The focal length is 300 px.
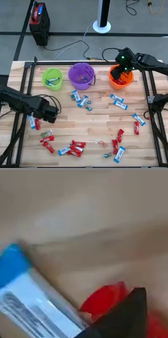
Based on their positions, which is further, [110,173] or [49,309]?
[49,309]

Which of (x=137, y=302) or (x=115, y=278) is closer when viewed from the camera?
(x=137, y=302)

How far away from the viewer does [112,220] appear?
124mm

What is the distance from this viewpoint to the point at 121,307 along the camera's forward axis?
3.44 inches

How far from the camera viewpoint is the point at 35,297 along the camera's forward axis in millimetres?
145

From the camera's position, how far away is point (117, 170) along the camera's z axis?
0.370ft

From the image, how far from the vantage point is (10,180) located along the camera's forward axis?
0.428 ft

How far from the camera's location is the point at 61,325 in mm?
147

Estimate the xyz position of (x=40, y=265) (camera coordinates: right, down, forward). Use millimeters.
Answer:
(-20, 5, 148)

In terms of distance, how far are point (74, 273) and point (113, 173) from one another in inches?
2.07

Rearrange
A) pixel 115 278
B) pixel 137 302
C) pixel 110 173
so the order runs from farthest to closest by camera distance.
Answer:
pixel 115 278, pixel 110 173, pixel 137 302

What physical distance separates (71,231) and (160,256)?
0.040 metres

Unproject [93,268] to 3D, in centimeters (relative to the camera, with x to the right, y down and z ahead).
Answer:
(0.5, 0.7, 14.0)

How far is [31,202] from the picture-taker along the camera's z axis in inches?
5.22

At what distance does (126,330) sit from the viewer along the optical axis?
0.072 metres

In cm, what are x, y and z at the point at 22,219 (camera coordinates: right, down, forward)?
(-2.6, -1.5, 13.8)

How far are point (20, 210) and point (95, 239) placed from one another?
1.34 inches

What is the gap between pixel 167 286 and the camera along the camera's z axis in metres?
0.132

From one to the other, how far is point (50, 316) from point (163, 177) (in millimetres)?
82

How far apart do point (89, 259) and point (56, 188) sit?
0.113ft

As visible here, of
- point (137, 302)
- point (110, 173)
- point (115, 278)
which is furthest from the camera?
point (115, 278)

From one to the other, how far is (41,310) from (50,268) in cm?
1.9
